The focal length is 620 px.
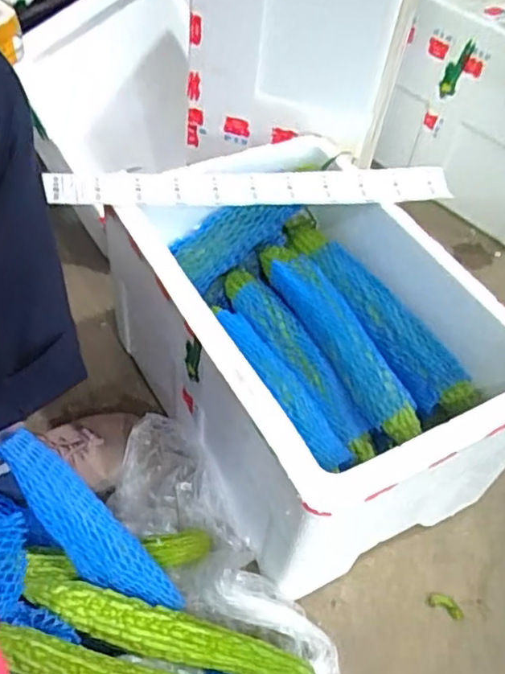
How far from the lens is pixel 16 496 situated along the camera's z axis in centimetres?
58.5

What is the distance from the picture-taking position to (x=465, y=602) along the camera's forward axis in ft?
2.120

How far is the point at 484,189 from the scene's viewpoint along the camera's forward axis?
1067 millimetres

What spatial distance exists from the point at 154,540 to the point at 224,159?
1.473ft

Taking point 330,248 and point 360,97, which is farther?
point 360,97

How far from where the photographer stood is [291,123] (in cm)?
79.5

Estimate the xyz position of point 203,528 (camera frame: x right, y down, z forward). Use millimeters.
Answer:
(-54, 210, 644)

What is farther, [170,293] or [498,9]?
[498,9]

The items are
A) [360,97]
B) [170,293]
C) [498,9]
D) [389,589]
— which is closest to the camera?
[170,293]

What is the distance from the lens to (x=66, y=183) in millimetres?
639

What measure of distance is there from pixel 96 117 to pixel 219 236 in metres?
0.309

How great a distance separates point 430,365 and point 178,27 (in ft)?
2.180

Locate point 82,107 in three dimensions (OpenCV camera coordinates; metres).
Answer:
(-0.239, -0.310, 0.912)

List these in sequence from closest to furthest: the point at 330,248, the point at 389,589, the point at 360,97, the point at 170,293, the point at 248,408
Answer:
the point at 248,408 < the point at 170,293 < the point at 389,589 < the point at 330,248 < the point at 360,97

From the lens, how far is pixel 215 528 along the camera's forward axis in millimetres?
631

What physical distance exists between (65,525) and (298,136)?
53.3cm

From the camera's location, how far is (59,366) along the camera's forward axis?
0.553 meters

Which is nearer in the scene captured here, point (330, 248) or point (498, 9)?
point (330, 248)

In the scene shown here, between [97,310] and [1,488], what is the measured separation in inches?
13.36

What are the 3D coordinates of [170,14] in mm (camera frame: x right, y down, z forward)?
(-123, -462, 992)

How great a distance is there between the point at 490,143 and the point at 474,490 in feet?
1.947

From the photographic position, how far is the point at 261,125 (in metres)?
0.811

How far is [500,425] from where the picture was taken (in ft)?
1.757
